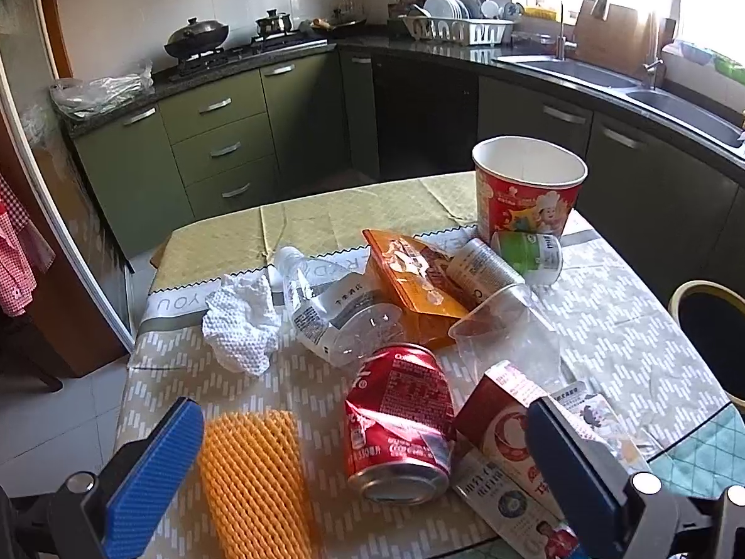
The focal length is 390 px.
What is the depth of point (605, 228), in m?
0.869
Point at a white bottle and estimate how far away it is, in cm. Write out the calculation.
Pixel: (343, 317)
Edge pixels: (289, 316), (375, 283)
Size in the image = √((375 - 289)² + (316 - 283)²) = 92 px
Real size ≈ 8.4 cm
Distance from the camera = focal length · real size / size in the image = 390 · 8.4 / 92 = 35.6 cm
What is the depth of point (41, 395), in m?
1.146
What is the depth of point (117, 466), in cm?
7.2
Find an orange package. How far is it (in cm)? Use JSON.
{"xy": [410, 266], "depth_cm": 35.1}
